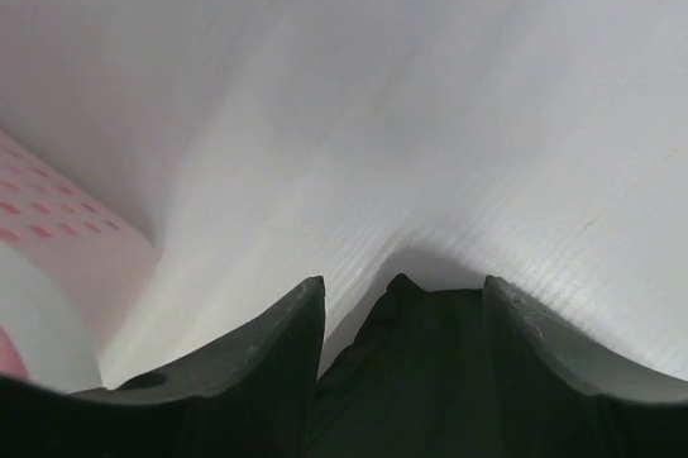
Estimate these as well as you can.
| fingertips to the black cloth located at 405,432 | 8.9cm |
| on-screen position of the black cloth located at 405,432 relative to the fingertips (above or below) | below |
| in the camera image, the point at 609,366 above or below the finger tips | below |
